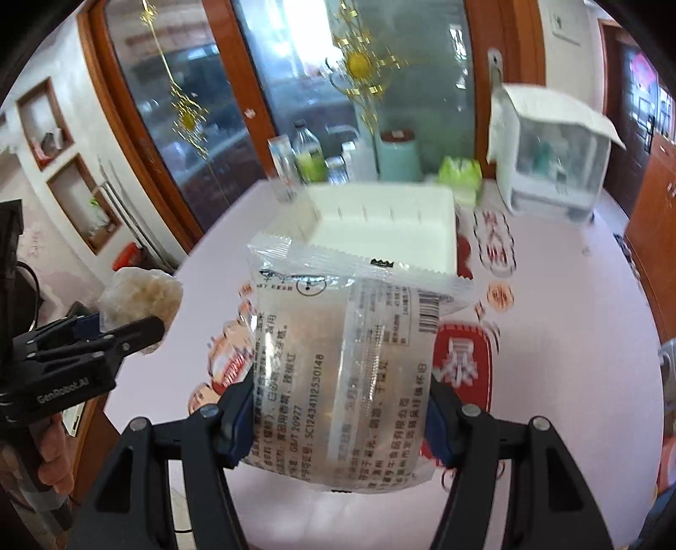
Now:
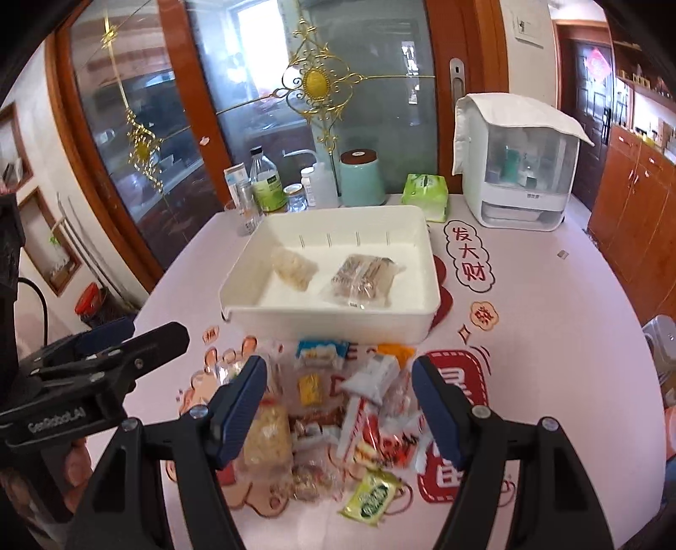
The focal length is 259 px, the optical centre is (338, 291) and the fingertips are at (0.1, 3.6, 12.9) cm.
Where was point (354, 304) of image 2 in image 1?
[382, 273]
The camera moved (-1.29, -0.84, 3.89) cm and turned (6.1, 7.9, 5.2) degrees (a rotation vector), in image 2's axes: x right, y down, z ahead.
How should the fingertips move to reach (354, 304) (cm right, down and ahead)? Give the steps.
Same point in image 1: (382, 273)
Lens distortion: too large to triangulate
Depth by eye ≈ 38.8 cm
Right of the camera = (x - centre x) × depth / focal length = (354 - 338) × 38.8 / 259 = 2.4 cm
Down from the camera = (y - centre y) × depth / focal length = (304 - 291) × 38.8 / 259 = 1.9 cm
From the fingertips = (right, down, depth) - fingertips = (2.4, 1.9, 38.8) - (0.1, 3.6, 12.9) = (2.3, -1.7, 25.9) cm
Between the fingers? no
